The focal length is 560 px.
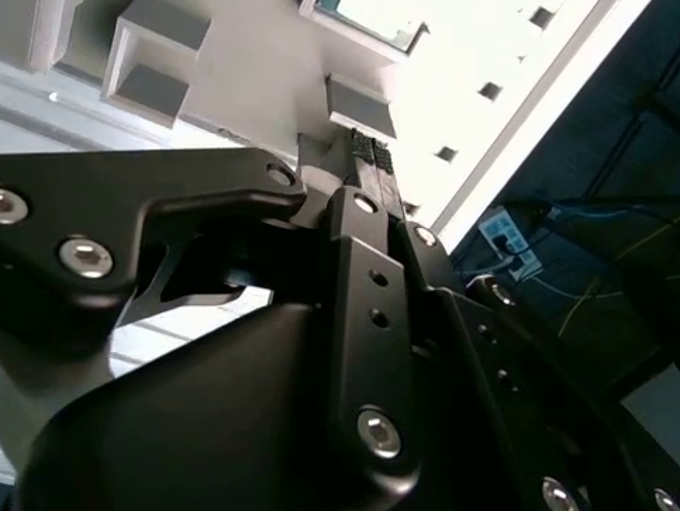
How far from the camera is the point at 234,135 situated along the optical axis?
298mm

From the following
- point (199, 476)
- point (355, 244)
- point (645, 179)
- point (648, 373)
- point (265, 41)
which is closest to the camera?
point (199, 476)

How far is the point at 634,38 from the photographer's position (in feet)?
3.62

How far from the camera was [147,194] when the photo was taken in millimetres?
90

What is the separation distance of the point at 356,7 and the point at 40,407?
0.22 metres

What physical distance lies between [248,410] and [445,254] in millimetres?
78

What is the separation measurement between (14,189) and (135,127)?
0.762 feet

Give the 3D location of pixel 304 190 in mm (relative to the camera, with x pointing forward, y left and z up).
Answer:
(119, 8, 14)

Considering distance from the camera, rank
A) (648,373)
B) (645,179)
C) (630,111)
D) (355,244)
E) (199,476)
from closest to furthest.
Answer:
(199,476) → (355,244) → (630,111) → (645,179) → (648,373)

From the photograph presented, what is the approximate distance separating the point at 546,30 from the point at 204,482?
0.911 feet

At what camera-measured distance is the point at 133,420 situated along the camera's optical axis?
62 mm

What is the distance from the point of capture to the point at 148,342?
0.39 metres

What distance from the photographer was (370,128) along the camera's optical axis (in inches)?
9.94

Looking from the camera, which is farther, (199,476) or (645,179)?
(645,179)

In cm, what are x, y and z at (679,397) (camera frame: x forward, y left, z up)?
(157.3, -94.5, -39.7)

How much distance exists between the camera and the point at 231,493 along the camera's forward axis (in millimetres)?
61

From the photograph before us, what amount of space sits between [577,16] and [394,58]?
0.09m

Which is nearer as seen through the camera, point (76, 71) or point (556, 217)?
point (76, 71)

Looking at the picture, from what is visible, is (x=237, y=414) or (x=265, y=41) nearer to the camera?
(x=237, y=414)

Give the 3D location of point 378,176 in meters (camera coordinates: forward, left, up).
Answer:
(0.157, -0.010, 0.022)

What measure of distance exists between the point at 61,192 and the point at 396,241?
0.249 feet

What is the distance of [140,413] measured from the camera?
6.3 centimetres

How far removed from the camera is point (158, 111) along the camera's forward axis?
0.805 ft
